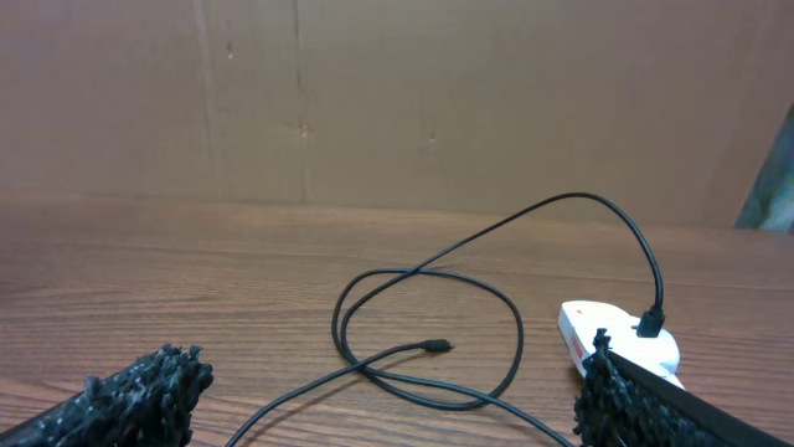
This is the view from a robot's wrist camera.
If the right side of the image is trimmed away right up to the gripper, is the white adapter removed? yes
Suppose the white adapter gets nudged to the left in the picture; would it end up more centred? yes
